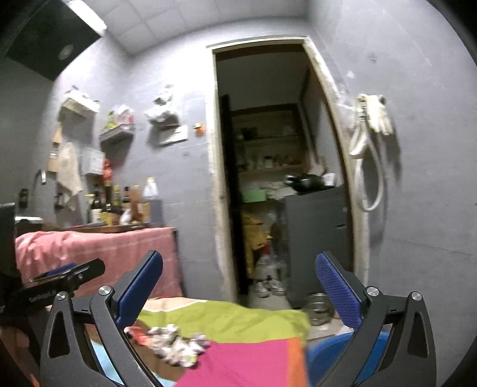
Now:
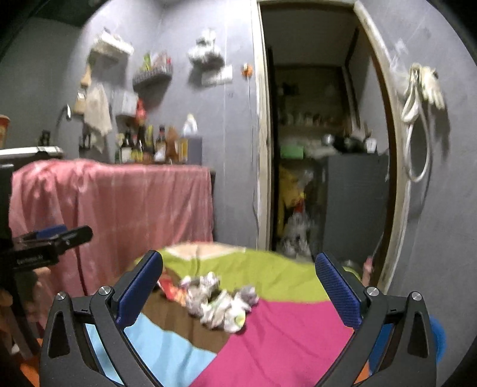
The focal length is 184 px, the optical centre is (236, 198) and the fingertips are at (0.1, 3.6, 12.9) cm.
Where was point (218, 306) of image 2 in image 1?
[175, 349]
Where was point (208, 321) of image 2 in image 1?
[169, 359]
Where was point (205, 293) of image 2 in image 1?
[167, 340]
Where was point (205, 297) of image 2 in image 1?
[167, 342]
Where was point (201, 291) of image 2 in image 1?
[163, 338]
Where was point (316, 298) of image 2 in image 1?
[263, 338]
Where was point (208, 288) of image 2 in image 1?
[169, 336]
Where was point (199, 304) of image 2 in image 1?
[161, 347]
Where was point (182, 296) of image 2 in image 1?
[149, 342]
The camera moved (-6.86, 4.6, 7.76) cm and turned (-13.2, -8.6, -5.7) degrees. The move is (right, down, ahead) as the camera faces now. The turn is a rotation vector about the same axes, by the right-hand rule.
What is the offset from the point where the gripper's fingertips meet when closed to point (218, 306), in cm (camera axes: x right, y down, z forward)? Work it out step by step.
Match in image 1: (175, 349)
Lens distortion: too large to triangulate
Estimated depth ~ 22.8 cm
Right of the camera ~ -2.6 cm
Down from the camera ~ 15.3 cm
From the fingertips = (right, down, depth) - fingertips = (-2.6, 15.3, 22.8) - (0.1, 3.6, 12.9) = (-2.7, 11.7, 9.9) cm
Between the fingers? no
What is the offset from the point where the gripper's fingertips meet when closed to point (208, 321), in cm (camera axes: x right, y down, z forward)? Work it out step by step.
Match in image 1: (169, 359)
Lens distortion: too large to triangulate
Estimated depth ~ 21.5 cm
Right of the camera ~ -4.0 cm
Down from the camera ~ 17.3 cm
From the fingertips = (right, down, depth) - fingertips = (-4.0, 17.3, 21.5) - (0.1, 3.6, 12.9) = (-4.1, 13.7, 8.6) cm
Between the fingers? no
